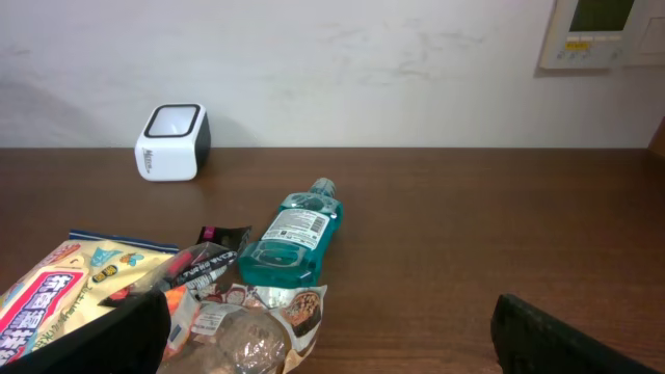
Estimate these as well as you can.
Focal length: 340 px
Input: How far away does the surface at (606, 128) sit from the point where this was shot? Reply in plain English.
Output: The camera's distance to the surface at (606, 128) comes out to 603 millimetres.
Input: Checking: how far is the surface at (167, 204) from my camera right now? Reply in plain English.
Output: From where the picture was taken, the surface at (167, 204) is about 465 millimetres away.
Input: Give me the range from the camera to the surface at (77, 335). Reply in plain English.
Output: The surface at (77, 335) has a depth from the camera of 67 millimetres.
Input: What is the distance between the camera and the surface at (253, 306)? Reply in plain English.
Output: In camera coordinates, the surface at (253, 306) has a depth of 283 millimetres.
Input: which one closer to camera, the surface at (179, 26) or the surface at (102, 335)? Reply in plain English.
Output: Comparing the surface at (179, 26) and the surface at (102, 335), the smaller distance from the camera belongs to the surface at (102, 335).
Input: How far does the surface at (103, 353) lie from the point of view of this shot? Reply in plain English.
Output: The camera's distance to the surface at (103, 353) comes out to 69 millimetres.
